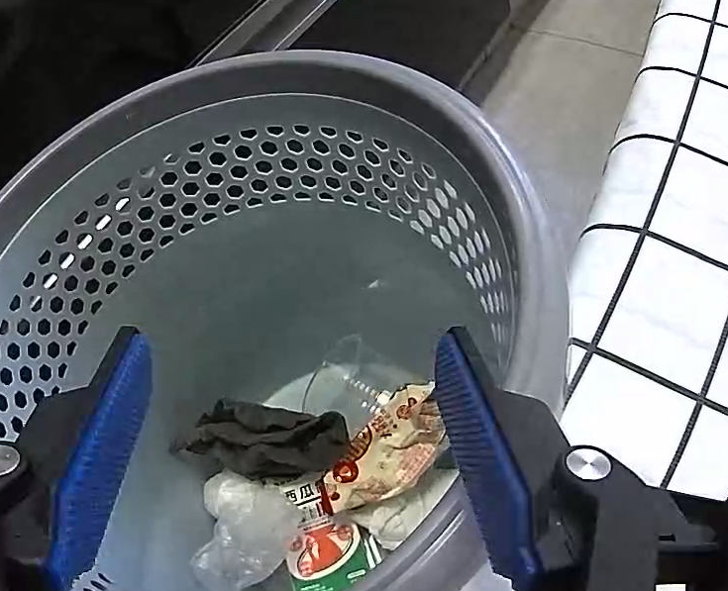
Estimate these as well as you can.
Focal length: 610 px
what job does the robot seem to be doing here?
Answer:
Putting trash in a bin, or picking it out
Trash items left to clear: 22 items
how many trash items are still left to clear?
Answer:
22 items
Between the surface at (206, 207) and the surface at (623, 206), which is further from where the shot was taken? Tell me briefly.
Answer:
The surface at (206, 207), I'd say.
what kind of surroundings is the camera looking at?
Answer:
It's looking down into a grey perforated bin on the floor, beside a white cloth with a black grid.
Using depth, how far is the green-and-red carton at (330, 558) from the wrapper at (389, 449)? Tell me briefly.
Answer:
roughly 8.1 centimetres
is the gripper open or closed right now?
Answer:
The gripper is open, with its two blue-padded fingers spread wide apart.
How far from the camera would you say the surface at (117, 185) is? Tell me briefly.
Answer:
The depth is 30.0 centimetres.
